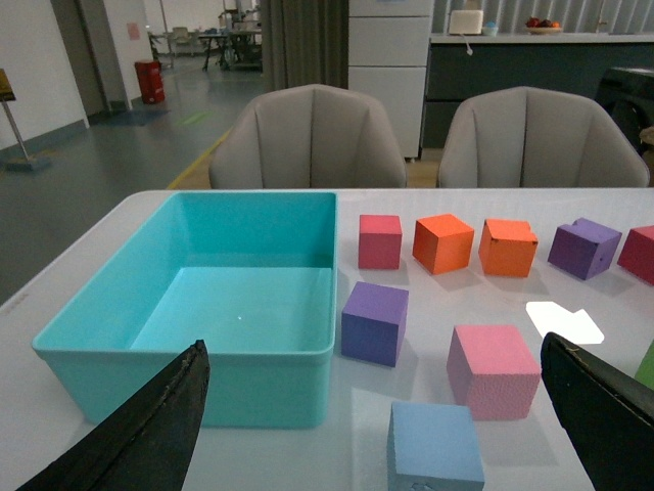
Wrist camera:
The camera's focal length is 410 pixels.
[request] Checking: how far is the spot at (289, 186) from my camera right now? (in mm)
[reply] 1055 mm
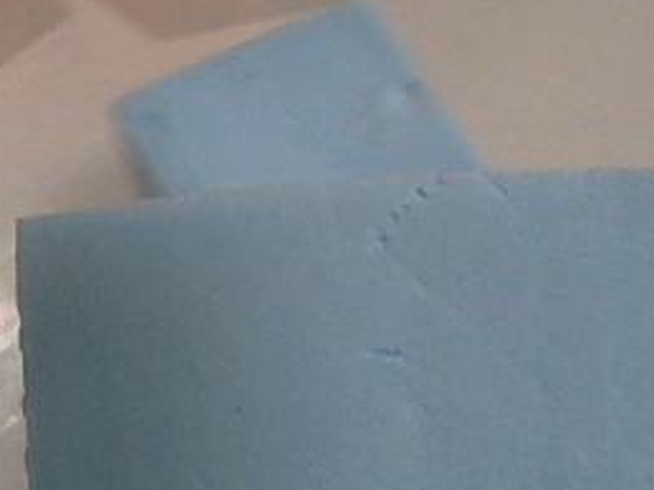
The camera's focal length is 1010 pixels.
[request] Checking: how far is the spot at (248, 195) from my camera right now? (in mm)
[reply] 71 mm
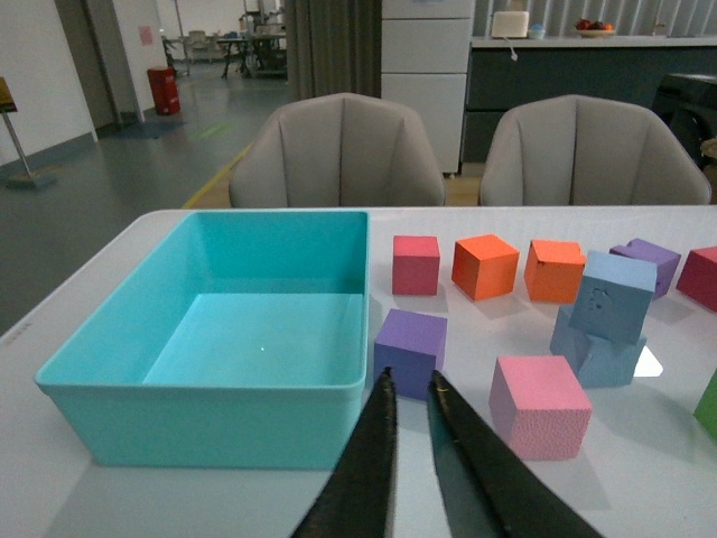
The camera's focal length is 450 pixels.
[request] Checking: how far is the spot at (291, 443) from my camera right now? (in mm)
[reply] 340 mm
